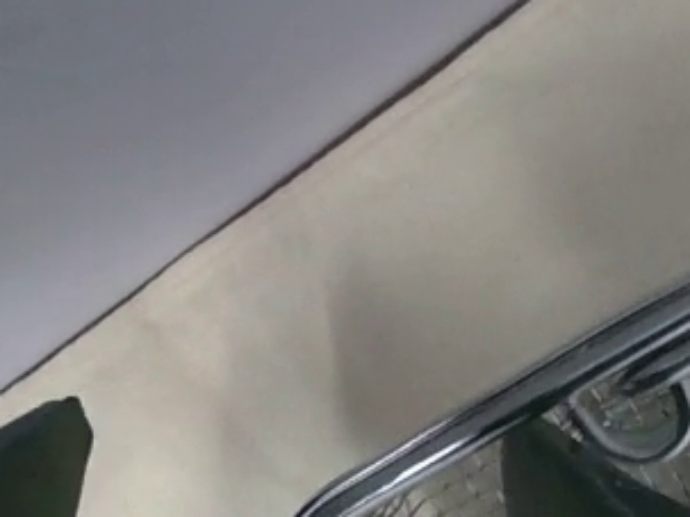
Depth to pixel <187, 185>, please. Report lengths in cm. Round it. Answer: It's roughly 19 cm from the lens.
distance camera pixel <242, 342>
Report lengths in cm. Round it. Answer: Somewhere near 23 cm.
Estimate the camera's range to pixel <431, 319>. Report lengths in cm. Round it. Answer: That's 21 cm.
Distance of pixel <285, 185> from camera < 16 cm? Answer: no
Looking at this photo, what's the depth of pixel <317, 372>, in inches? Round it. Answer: Estimated at 9 in.
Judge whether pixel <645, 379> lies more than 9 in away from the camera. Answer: no
